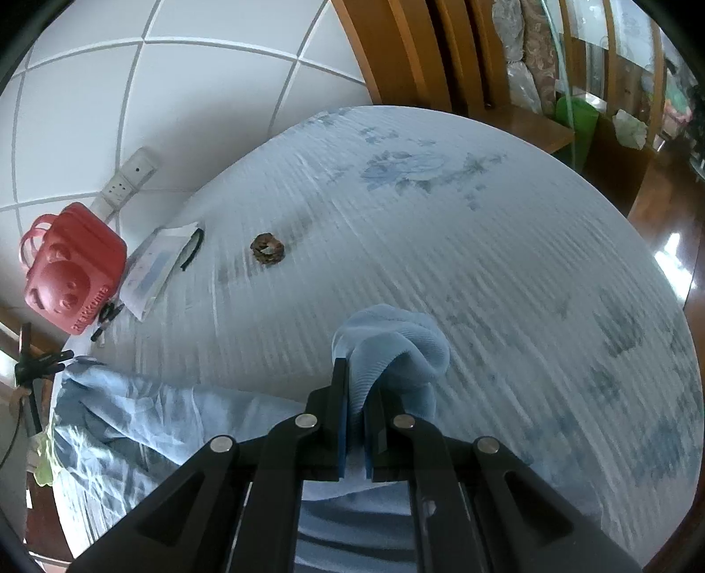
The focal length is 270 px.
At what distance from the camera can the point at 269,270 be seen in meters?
0.291

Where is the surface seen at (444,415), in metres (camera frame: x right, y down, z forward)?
(0.062, 0.086, 0.162)

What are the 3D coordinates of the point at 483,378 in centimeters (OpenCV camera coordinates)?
(9.1, 6.3, 16.6)

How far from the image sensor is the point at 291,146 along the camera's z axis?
0.455 metres

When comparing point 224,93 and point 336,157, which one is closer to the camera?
point 336,157

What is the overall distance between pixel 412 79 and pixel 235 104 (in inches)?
18.35

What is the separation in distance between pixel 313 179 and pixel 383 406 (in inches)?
13.44

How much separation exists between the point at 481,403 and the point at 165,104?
80.0 centimetres

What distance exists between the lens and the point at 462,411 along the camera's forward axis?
0.522ft

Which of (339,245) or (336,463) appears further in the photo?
(339,245)

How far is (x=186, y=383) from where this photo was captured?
246 mm

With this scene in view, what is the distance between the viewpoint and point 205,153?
1.900 feet

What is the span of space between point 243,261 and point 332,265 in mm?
126

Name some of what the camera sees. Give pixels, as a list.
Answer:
- blue garment (393, 344)

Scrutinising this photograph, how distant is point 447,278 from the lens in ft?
0.706

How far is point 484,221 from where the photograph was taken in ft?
0.762

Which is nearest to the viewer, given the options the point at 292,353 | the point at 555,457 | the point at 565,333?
the point at 555,457

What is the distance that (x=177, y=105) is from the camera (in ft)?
1.482
